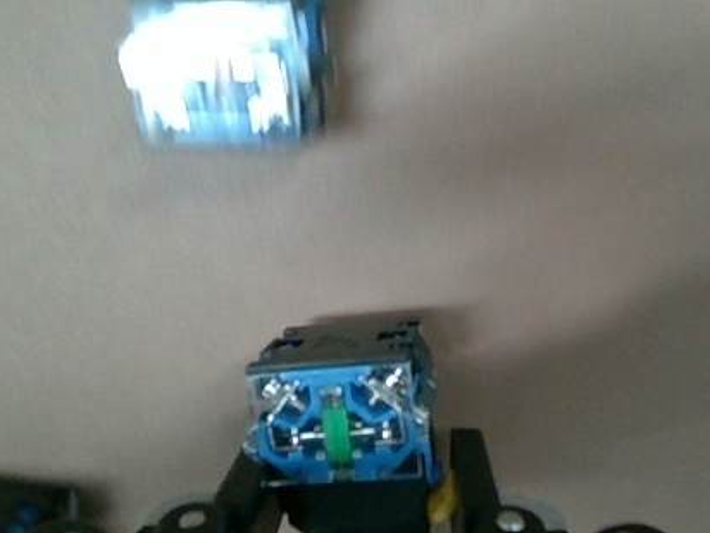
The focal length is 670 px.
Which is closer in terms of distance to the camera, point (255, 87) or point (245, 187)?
point (255, 87)

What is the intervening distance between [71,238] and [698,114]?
15.6 centimetres

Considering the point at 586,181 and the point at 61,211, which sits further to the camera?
the point at 61,211

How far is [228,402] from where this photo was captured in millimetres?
180

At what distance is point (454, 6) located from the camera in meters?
0.15

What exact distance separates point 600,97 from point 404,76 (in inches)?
1.81

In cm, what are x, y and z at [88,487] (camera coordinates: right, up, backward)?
(-7.2, -5.9, -19.1)

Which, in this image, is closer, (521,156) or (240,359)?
(521,156)

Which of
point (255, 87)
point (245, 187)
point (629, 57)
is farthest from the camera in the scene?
point (245, 187)

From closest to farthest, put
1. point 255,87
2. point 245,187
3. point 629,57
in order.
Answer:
point 255,87 → point 629,57 → point 245,187

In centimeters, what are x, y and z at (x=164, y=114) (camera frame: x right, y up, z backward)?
(-3.5, 2.8, -12.6)

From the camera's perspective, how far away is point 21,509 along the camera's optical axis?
178 millimetres

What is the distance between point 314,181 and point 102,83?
0.06m

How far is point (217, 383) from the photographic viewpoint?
0.18 meters

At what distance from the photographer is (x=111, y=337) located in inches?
7.10

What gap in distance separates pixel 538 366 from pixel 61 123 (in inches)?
5.22

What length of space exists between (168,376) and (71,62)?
8.2cm

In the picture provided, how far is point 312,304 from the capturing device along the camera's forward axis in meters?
0.17

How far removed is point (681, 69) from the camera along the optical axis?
143 millimetres

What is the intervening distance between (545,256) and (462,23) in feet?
0.19

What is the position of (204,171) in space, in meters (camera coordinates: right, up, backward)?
(-0.037, 0.024, -0.167)

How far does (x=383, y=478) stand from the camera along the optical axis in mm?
138

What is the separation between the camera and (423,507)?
0.14 m
